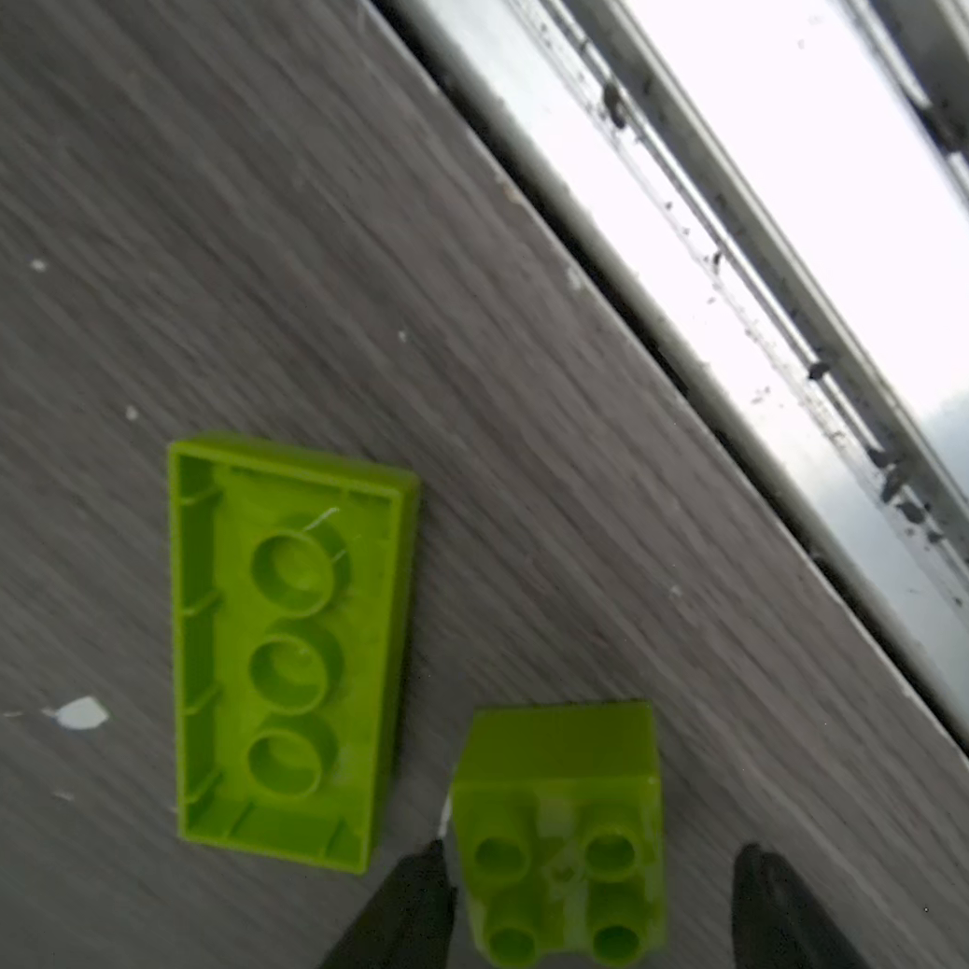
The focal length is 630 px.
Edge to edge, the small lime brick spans 3 cm.
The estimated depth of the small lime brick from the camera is 9 cm.
